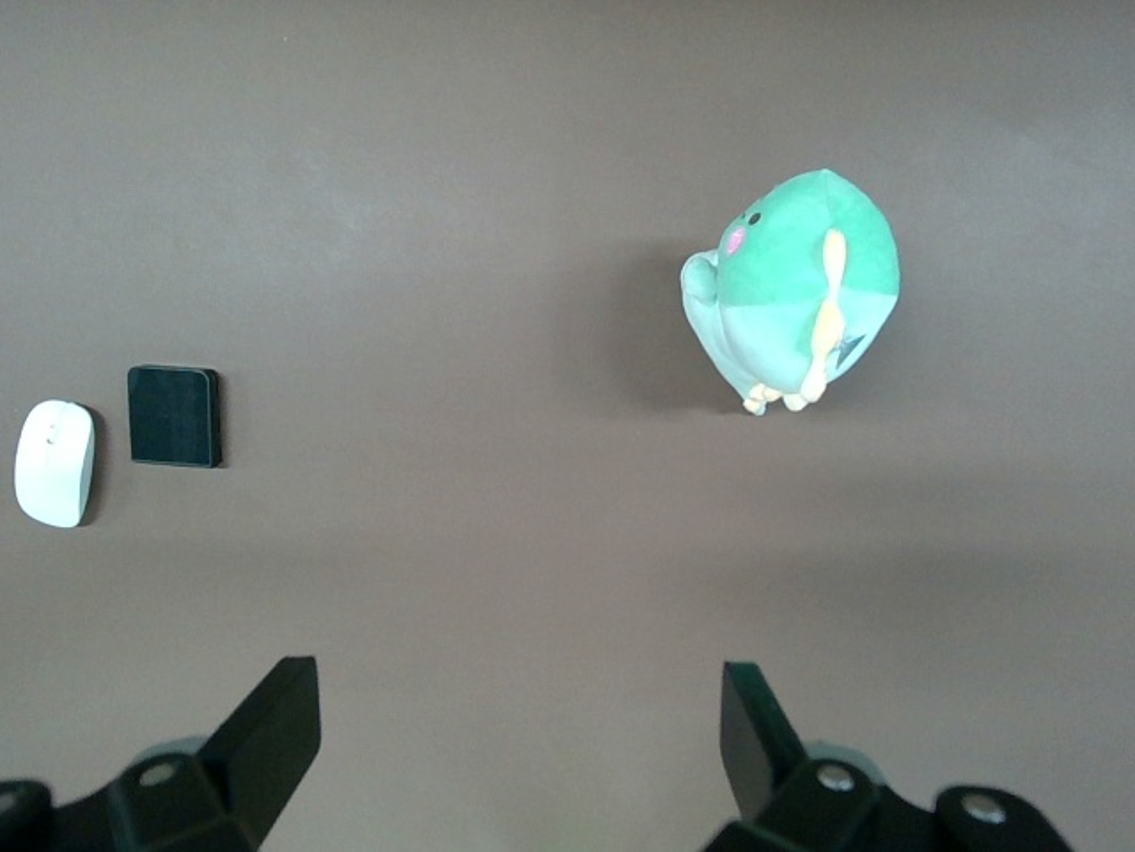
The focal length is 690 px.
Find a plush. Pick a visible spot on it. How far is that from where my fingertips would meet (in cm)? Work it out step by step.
Where the fingertips would meet: pixel (526, 678), depth ≈ 16.4 cm
Plush: pixel (793, 293), depth ≈ 38.0 cm
Forward = object depth - fingertip depth = 38.0 - 16.4 = 21.6 cm
Right of the fingertips ≈ 13.4 cm
Down from the fingertips ≈ -13.5 cm
Distance = sqrt(forward^2 + right^2 + down^2) = sqrt(21.6^2 + 13.4^2 + (-13.5)^2) = 28.8 cm
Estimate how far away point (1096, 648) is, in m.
0.580
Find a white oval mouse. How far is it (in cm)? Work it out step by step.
Pixel: (57, 439)
Opposite edges: (46, 523), (61, 401)
Size in pixels = sqrt((61 - 46)^2 + (523 - 401)^2) = 123 px
Real size ≈ 11.1 cm
Depth = focal length * real size / size in pixels = 690 * 11.1 / 123 = 62.3 cm
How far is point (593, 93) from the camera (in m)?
0.532
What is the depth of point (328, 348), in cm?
57.7
